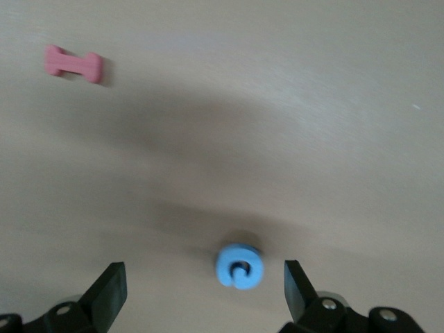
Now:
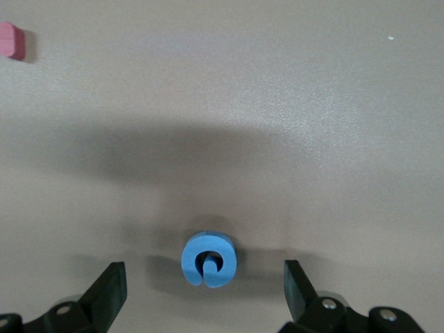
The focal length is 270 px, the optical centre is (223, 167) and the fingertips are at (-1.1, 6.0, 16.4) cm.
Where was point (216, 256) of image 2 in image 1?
[244, 264]
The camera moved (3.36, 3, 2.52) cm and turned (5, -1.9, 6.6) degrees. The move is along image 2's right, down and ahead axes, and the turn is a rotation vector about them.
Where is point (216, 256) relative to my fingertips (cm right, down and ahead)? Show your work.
Same point in image 1: (244, 264)
Lens distortion: small
Corrected for the turn = (244, 264) rotated by (-5, 1.9, -6.6) degrees = (267, 288)
Parallax in x = 267 − 216 = 51 px
Pixels from centre = 267 − 223 = 44 px
Depth = (focal length × move right − pixels from centre × move ahead) ÷ parallax = (270 × 3.36 − 44 × 2.52) ÷ 51 = (907.2 − 110.88) ÷ 51 = 796.32 ÷ 51 = 15.6 cm
Right of the camera = (x − centre x) × depth ÷ focal length = (216 − 223) × 15.6 ÷ 270 = -0.4 cm
Down from the camera = (y − centre y) × depth ÷ focal length = (256 − 167) × 15.6 ÷ 270 = 5.1 cm
Offset = (right, down, depth) − fingertips = (-0.4, 5.1, 15.6) − (-1.1, 6.0, 16.4) = (0.7, -0.9, -0.8) cm
Between the fingers? yes
